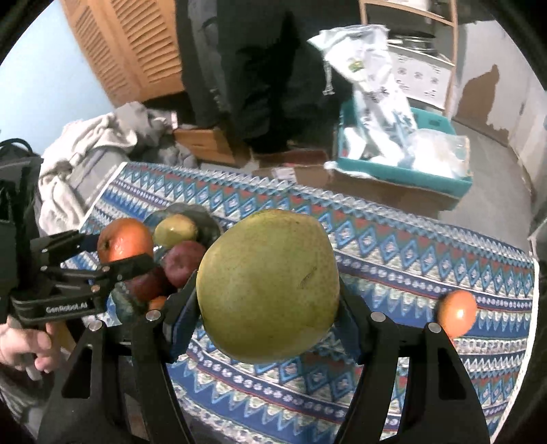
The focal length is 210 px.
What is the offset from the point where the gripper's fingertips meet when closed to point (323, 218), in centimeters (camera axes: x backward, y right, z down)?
(-18.1, 8.8, -4.1)

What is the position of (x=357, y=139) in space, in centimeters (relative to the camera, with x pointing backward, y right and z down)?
(-46.0, 22.9, -20.2)

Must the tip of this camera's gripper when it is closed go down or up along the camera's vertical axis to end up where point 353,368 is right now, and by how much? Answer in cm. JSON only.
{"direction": "down", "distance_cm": 15.3}

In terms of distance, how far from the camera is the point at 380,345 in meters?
0.057

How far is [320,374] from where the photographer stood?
0.209m

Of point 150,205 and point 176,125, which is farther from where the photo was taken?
point 176,125

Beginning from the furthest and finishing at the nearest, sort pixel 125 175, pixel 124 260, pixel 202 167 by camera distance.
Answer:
1. pixel 202 167
2. pixel 125 175
3. pixel 124 260

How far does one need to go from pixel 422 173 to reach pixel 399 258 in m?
0.216

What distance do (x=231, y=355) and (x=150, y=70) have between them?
94.3cm

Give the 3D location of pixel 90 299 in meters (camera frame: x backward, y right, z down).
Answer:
(-0.096, -0.115, 0.051)

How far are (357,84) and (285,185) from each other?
0.902ft

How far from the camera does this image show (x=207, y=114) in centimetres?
59.0

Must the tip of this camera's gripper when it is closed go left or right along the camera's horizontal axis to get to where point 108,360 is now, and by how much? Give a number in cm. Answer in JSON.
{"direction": "left", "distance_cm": 6.2}

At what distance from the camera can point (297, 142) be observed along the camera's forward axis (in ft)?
2.633

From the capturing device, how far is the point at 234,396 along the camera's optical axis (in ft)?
0.641

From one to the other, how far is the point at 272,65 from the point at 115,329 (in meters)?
0.550

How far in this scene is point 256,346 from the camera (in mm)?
78

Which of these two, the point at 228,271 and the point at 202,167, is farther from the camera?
the point at 202,167

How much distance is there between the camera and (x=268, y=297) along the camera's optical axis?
77mm

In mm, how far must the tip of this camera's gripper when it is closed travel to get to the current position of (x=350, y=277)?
188

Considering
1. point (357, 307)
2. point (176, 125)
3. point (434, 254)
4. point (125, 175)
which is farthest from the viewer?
point (176, 125)

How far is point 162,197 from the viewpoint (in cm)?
44.1

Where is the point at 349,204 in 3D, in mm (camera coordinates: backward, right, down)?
(-307, 132, -25)

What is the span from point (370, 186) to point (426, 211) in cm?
18.2

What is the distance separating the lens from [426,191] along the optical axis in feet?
1.212

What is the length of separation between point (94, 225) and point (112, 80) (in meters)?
0.812

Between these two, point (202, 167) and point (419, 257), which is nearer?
point (419, 257)
